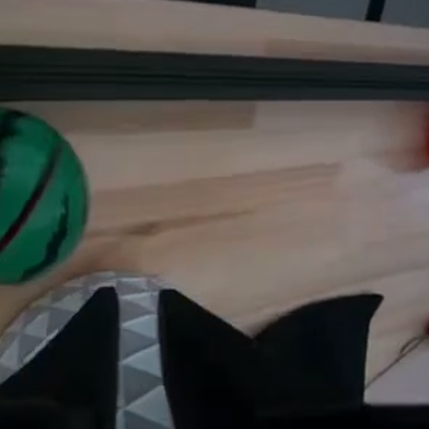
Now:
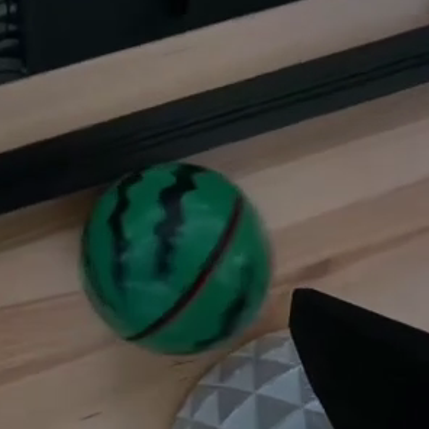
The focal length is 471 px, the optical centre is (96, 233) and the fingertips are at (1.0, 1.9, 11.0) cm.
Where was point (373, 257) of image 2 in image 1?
[182, 229]
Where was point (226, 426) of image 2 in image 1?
[53, 337]
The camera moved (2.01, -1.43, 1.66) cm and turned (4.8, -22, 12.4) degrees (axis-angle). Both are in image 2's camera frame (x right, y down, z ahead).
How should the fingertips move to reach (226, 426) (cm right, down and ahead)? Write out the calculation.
Match in image 1: (53, 337)
Lens distortion: small
Corrected for the turn = (53, 337) rotated by (-4.8, 22, -12.4) degrees = (268, 373)
Shift in y = 373 - 426 = -53 px
Pixels from centre = 373 - 233 = 140 px
Depth = (focal length * move down - pixels from centre * move ahead) / shift = (471 * (-1.43) - 140 * 1.66) / (-53) = (-673.53 - 232.4) / (-53) = -905.93 / (-53) = 17.1 cm
Right of the camera = (x - centre x) * depth / focal length = (226 - 96) * 17.1 / 471 = 4.7 cm
Down from the camera = (y - centre y) * depth / focal length = (426 - 233) * 17.1 / 471 = 7.0 cm
From the fingertips = (right, down, depth) - fingertips = (4.7, 7.0, 17.1) - (1.0, 1.9, 11.0) = (3.7, 5.1, 6.1) cm
Between the fingers? no
